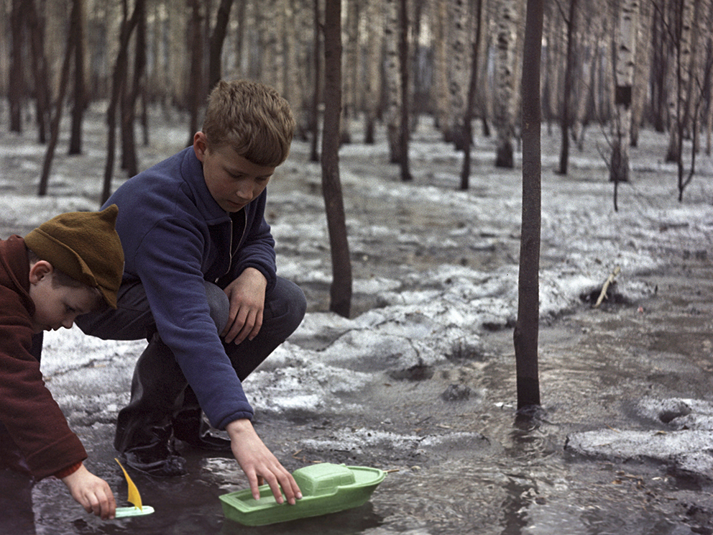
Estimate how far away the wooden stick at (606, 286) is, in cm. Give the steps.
Opposite edges: (618, 266), (593, 307)
Physical span: about 29.0 cm
Apparent span = sqrt((618 - 593)^2 + (307 - 266)^2) = 48 px
Focal length: about 770 px
Distance = focal length * physical span / apparent span = 770 * 29.0 / 48 = 465.2 cm
